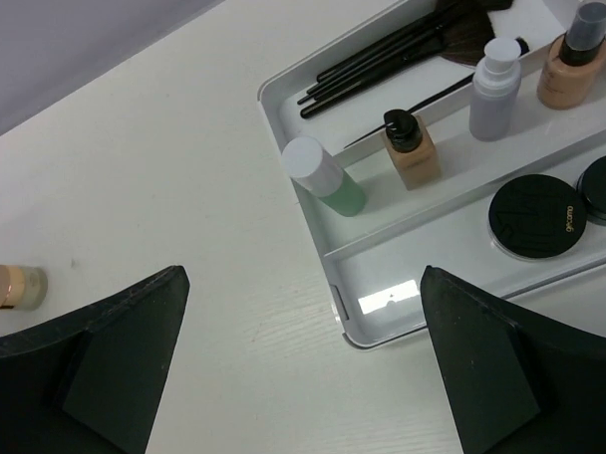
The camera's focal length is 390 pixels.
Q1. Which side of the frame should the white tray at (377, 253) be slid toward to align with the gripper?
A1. left

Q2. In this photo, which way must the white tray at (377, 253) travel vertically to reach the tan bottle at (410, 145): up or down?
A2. up

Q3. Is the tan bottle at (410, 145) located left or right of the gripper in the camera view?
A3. right

